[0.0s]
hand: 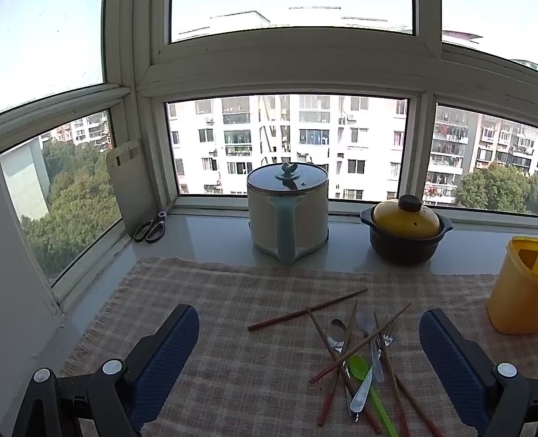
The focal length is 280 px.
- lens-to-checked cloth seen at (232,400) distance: 12in
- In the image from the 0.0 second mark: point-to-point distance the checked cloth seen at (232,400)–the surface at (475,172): 30in
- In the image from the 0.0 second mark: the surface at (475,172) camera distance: 24in
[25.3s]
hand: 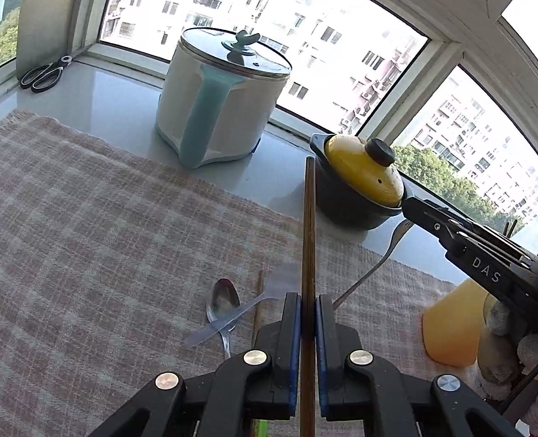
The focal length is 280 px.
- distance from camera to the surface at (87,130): 13in
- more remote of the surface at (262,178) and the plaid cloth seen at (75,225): the surface at (262,178)
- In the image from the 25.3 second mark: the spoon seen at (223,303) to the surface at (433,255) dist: 17in
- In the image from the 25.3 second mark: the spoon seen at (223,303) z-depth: 10in
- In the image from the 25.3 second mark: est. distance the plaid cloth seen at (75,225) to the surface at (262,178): 11in
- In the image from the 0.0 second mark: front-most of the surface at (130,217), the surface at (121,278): the surface at (121,278)
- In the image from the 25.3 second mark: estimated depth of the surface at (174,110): 13in
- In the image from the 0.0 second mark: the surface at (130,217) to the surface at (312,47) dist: 24in
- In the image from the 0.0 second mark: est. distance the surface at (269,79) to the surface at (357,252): 17in
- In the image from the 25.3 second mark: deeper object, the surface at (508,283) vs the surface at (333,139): the surface at (333,139)
